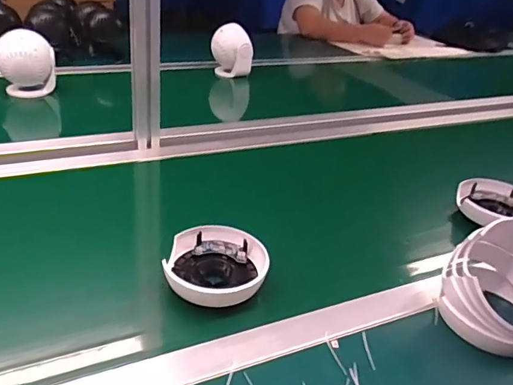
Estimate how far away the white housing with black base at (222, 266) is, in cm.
52.8
